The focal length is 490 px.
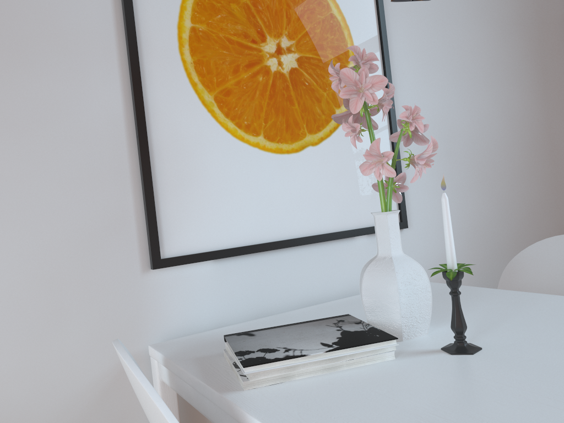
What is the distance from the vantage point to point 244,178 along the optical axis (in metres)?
1.24

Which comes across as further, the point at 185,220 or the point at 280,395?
the point at 185,220

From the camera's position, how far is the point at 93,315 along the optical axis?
105 cm

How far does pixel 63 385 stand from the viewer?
3.32 feet

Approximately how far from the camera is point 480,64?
1.74 m

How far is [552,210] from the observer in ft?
6.25

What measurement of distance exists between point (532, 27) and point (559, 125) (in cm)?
40

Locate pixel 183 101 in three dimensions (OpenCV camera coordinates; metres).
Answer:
(-0.20, -0.25, 1.17)

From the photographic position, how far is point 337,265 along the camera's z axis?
4.52ft

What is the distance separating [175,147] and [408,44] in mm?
874

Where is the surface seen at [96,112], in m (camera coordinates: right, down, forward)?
(-0.38, -0.21, 1.08)

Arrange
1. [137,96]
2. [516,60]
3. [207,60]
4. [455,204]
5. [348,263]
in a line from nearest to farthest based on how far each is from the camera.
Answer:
[137,96]
[207,60]
[348,263]
[455,204]
[516,60]

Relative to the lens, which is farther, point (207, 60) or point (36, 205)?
point (207, 60)

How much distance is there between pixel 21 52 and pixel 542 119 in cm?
182

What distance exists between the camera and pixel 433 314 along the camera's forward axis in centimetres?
107

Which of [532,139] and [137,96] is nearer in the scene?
[137,96]

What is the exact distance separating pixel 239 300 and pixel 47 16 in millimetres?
775

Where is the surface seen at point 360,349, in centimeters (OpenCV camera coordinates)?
(15, 23, 78)

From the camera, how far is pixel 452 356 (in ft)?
2.60

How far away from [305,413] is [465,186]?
1.25 m

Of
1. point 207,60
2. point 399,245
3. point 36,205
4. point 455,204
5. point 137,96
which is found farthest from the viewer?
point 455,204

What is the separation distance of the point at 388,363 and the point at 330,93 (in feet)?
2.72

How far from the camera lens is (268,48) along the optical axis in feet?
4.24
